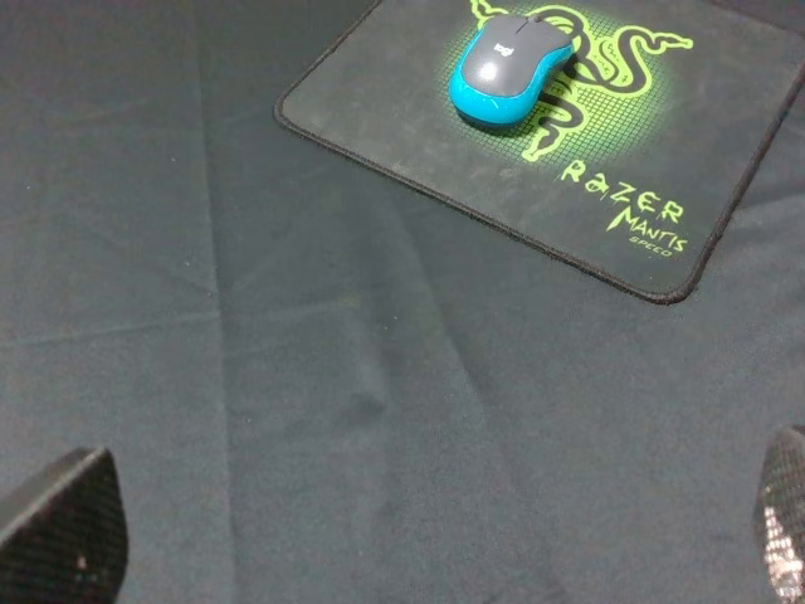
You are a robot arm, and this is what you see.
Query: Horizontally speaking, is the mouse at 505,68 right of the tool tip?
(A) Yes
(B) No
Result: A
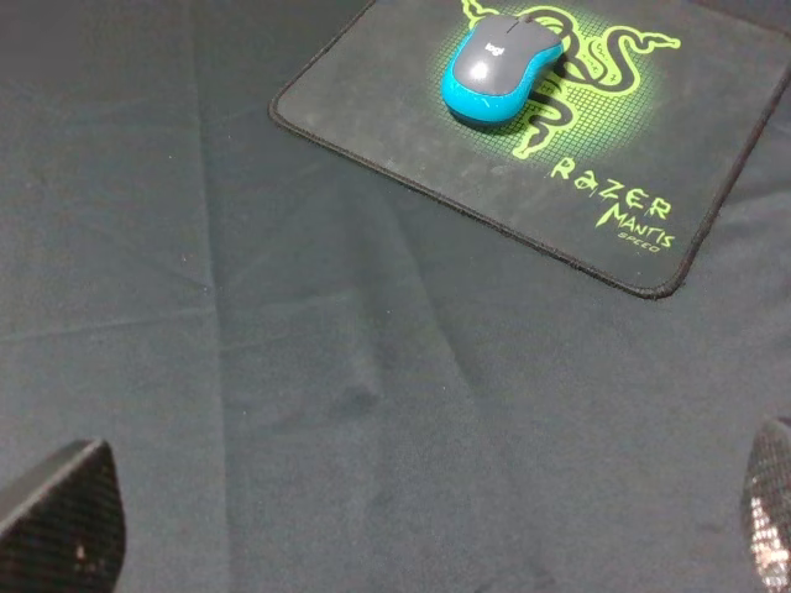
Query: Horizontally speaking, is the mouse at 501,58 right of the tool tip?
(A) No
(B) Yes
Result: B
